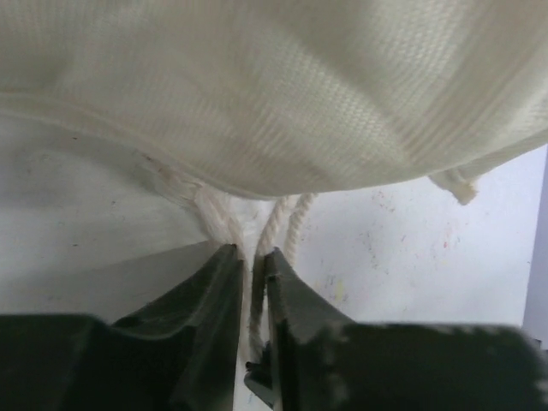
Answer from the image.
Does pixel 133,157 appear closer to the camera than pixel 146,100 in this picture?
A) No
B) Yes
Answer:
A
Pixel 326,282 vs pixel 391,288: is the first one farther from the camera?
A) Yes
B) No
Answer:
B
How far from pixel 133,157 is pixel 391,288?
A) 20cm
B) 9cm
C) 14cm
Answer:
A
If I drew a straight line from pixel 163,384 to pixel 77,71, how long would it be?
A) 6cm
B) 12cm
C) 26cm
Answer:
A
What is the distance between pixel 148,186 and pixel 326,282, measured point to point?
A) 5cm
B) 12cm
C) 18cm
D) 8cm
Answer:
B
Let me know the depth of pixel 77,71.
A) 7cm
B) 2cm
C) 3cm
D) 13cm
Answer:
A
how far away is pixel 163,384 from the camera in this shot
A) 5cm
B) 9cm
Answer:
A
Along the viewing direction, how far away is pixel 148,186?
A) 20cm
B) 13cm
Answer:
B
